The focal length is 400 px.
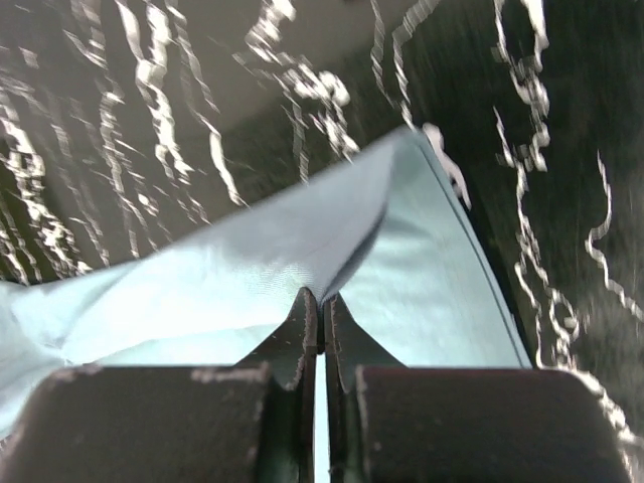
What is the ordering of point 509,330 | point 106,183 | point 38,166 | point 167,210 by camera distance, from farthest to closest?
point 38,166 > point 106,183 > point 167,210 > point 509,330

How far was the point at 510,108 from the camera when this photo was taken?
18.3 cm

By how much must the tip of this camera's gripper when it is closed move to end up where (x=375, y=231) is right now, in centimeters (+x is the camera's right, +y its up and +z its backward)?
(2.9, 2.7, -6.5)

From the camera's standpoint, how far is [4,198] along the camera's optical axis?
424 millimetres

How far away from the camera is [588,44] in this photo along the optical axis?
6.44 inches

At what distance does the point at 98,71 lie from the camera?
0.987ft

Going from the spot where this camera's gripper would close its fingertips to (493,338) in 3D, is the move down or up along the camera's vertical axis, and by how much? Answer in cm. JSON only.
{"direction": "down", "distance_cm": 3.1}

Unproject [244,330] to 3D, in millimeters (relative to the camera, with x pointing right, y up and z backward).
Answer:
(-65, -67, -311)

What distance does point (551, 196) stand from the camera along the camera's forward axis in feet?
0.61

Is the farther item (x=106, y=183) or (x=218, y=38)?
(x=106, y=183)

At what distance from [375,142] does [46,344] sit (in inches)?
16.90

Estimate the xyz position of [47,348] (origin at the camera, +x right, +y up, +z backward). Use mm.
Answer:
(-306, -113, -429)

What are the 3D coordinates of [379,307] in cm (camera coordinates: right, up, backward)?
(3.3, -3.7, -23.9)

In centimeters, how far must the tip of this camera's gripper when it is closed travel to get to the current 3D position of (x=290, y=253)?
10.4

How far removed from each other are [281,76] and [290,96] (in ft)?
0.04

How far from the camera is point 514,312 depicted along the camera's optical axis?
0.21 metres

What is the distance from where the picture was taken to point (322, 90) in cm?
22.3

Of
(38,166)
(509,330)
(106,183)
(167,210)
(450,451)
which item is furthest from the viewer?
(38,166)

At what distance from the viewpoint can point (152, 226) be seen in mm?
326

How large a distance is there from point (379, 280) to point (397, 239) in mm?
29

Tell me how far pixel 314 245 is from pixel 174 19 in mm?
175

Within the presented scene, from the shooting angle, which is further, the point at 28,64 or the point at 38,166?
the point at 38,166

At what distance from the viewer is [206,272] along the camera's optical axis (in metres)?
0.30

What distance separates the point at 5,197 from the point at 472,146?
478mm

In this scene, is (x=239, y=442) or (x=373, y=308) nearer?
(x=239, y=442)

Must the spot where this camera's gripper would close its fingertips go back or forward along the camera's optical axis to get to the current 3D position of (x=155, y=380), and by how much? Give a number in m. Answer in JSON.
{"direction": "back", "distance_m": 0.115}

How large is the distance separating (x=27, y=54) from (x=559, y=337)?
45.1cm
